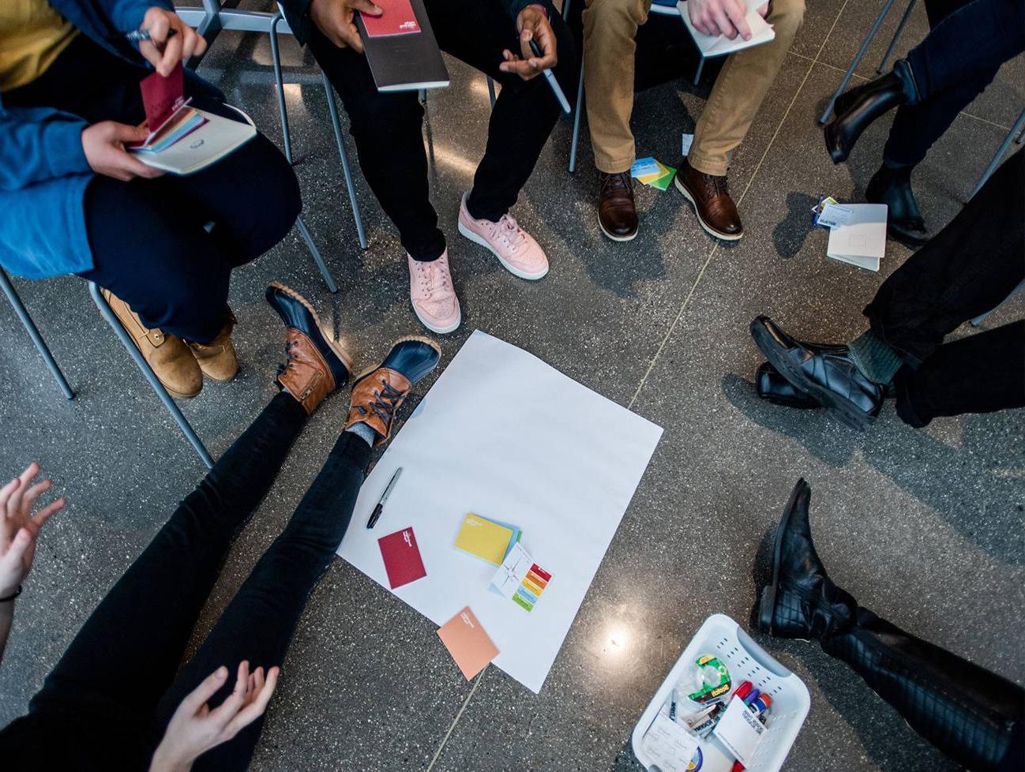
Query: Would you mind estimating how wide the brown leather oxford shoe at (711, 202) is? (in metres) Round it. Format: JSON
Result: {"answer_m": 0.1}
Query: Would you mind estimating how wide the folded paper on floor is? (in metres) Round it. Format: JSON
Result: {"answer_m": 0.5}
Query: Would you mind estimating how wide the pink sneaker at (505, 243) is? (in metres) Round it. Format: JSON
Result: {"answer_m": 0.1}
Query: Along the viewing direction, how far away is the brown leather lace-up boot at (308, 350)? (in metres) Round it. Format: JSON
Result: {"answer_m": 1.8}
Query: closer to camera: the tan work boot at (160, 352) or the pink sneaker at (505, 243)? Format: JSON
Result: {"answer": "tan work boot"}
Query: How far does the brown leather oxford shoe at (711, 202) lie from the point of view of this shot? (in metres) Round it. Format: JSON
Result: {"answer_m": 2.1}
